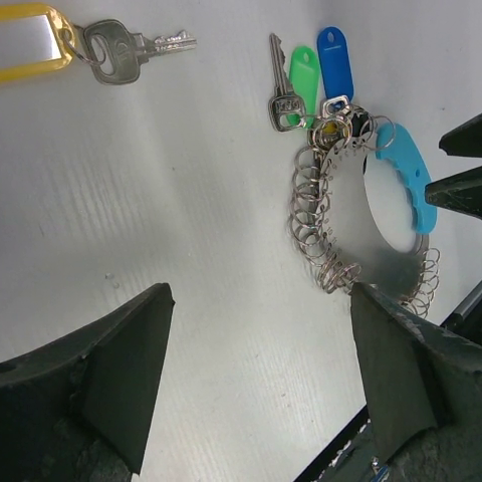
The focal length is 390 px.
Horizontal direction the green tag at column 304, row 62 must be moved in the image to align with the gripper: left.
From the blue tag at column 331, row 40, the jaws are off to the left as seen in the photo.
